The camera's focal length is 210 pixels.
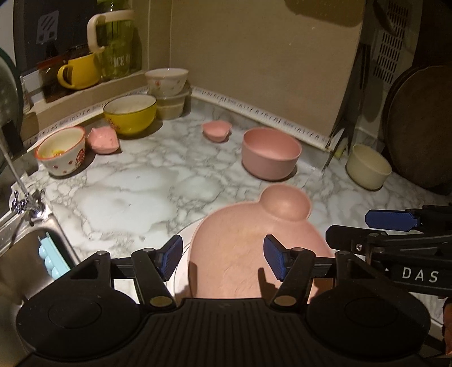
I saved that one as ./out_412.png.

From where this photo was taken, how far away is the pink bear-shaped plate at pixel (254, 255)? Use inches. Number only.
9.9

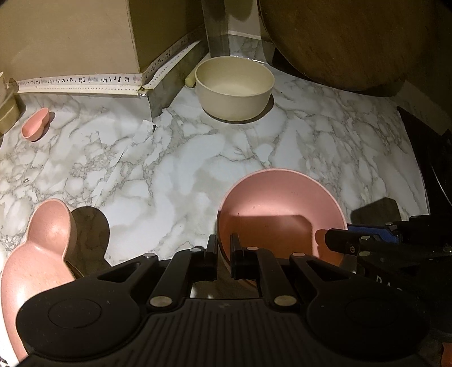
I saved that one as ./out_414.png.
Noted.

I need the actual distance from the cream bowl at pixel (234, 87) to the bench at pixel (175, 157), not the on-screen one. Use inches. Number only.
6.6

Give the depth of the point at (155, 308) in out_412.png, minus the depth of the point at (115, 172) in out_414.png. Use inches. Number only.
-7.4

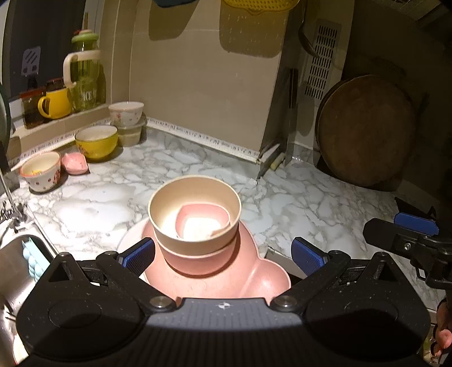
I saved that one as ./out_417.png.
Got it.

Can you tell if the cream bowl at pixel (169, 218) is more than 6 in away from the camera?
yes

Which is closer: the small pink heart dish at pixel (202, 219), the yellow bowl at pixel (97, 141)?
small pink heart dish

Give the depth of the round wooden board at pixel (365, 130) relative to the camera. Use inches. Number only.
21.1

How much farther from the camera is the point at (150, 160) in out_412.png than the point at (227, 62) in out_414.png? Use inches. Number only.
4.1

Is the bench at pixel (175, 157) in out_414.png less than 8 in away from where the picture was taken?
no

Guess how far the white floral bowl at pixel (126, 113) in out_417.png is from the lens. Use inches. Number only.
21.2

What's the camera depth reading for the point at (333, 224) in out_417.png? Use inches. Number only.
17.7

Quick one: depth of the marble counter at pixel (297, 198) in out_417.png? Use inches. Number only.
20.3

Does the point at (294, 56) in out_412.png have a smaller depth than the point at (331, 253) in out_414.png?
no

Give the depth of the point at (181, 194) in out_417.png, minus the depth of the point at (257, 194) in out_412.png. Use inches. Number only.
-2.8

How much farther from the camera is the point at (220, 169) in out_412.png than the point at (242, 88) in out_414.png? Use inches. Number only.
2.7

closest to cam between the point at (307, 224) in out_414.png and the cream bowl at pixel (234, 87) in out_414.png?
point at (307, 224) in out_414.png

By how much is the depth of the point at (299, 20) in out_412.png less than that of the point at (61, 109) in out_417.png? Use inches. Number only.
5.5

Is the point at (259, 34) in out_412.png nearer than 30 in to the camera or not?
yes

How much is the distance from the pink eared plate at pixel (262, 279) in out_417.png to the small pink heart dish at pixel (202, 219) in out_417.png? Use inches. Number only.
4.6

